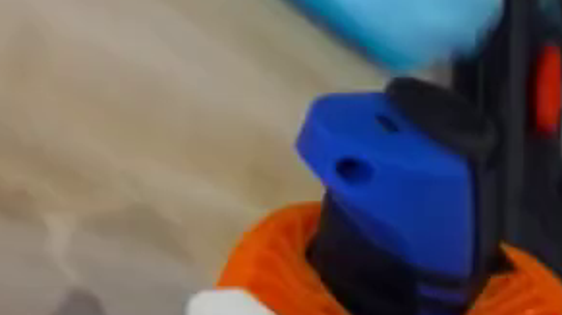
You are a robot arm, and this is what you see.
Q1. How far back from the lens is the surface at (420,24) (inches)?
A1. 17.3

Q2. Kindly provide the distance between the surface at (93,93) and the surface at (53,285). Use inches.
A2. 3.4

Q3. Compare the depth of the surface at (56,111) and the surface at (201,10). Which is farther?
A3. surface at (201,10)

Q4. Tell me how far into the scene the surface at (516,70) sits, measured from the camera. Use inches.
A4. 19.4

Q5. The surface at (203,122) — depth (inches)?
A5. 14.6

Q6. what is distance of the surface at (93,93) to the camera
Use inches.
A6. 13.2

